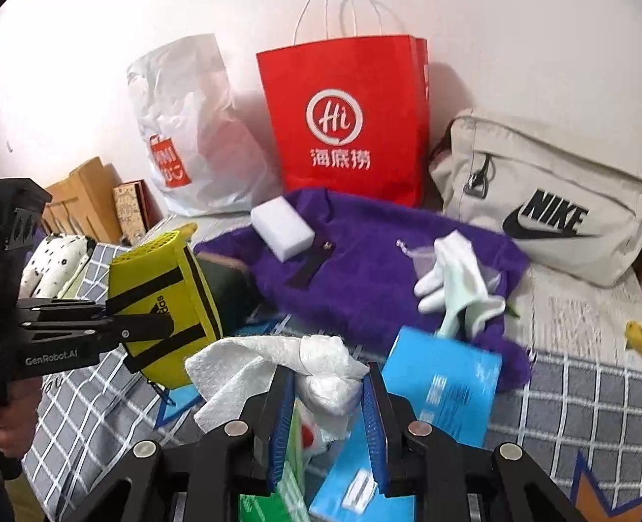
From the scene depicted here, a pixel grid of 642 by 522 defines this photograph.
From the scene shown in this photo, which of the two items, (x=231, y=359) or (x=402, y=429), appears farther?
(x=231, y=359)

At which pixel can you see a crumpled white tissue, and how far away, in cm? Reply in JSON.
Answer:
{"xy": [301, 371], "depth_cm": 11.0}

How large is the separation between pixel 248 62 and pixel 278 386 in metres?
0.608

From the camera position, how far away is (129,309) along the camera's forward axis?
0.579 feet

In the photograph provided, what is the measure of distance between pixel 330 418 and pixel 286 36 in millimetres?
586

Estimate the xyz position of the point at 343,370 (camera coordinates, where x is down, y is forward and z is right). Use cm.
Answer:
(4.1, 10.9, 0.9)

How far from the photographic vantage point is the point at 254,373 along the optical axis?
0.126 m

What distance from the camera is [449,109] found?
43.5 cm

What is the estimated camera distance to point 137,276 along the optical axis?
0.175 metres

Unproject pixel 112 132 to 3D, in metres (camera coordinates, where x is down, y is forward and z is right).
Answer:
(-0.419, 0.718, -0.645)

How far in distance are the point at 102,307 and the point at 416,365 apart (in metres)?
0.239

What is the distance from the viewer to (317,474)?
0.196 meters

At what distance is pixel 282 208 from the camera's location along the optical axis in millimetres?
409

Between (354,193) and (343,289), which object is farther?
(354,193)

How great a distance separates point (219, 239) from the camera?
14.80 inches

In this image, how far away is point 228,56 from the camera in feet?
1.621

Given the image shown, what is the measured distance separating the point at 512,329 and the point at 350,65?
37.8cm

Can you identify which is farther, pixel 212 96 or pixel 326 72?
pixel 212 96
